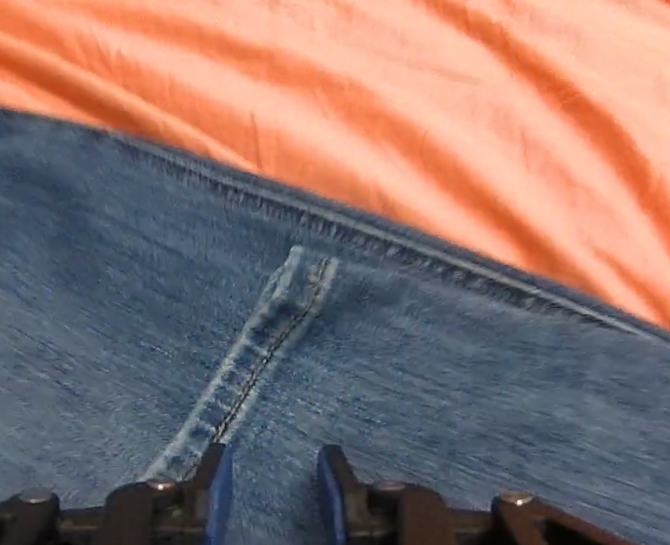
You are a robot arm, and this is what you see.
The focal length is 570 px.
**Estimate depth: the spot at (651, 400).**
around 179 mm

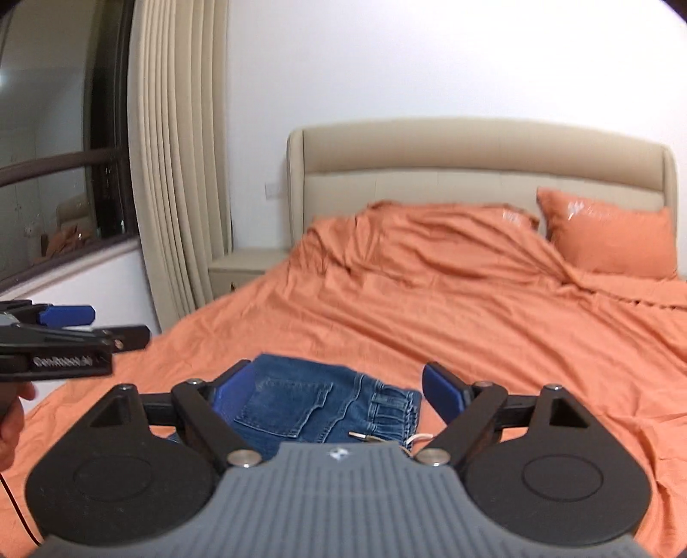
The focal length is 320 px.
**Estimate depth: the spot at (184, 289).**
around 1417 mm

